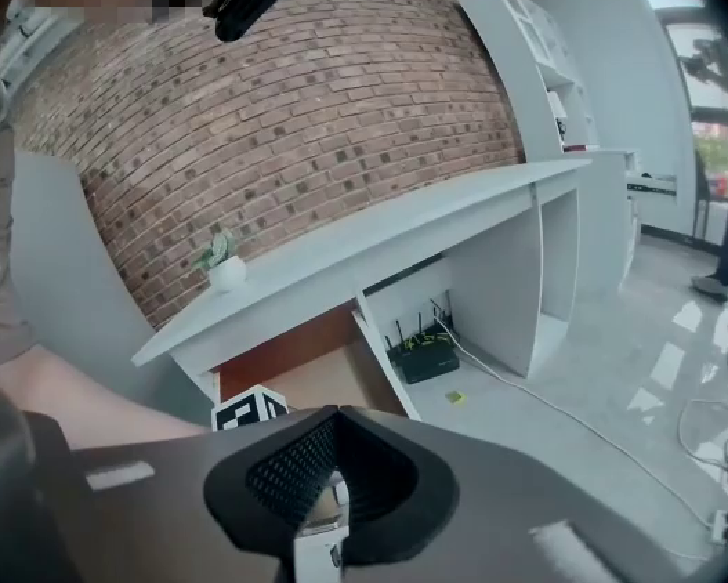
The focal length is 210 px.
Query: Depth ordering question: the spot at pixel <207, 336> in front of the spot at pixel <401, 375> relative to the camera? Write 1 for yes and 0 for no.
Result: 1
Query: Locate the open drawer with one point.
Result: <304, 358>
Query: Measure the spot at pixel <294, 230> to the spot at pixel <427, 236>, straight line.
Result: 56.2 cm.
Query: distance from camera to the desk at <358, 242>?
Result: 24.7 cm.
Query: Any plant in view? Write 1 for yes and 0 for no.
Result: 1
